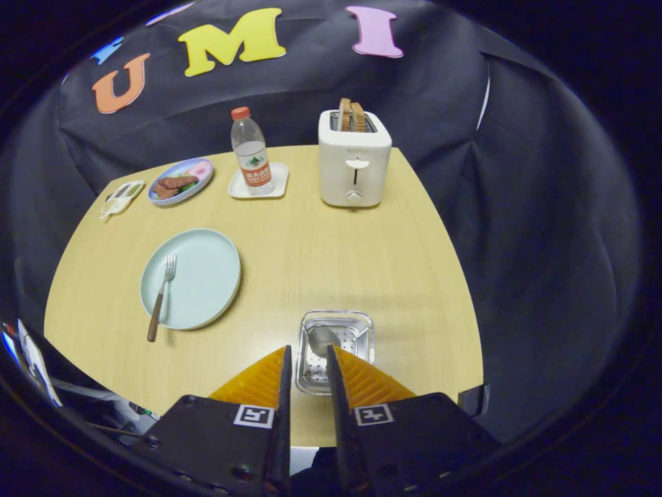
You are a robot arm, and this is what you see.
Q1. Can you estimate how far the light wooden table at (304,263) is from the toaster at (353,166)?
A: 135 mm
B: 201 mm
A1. B

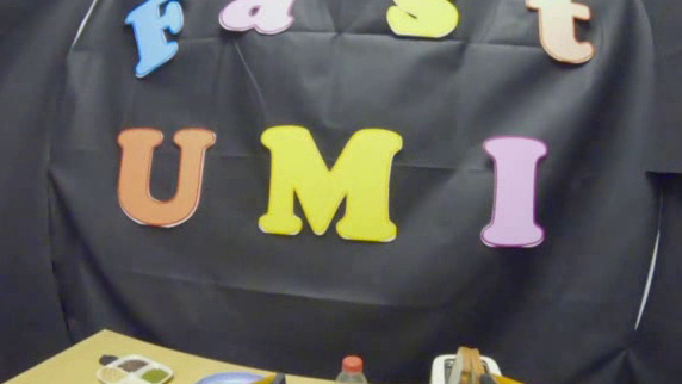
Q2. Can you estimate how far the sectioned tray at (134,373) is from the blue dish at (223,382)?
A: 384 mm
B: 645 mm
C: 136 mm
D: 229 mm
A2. D

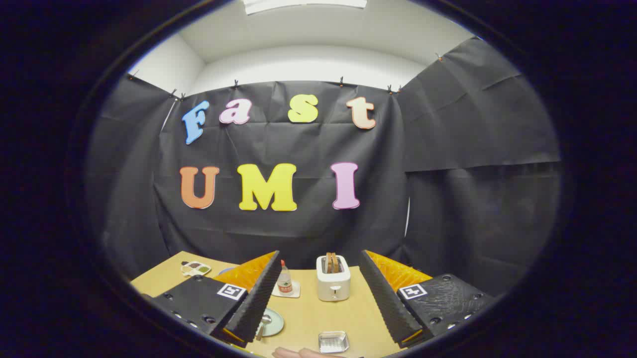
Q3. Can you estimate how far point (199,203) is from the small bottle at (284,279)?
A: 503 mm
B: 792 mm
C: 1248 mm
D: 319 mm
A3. B

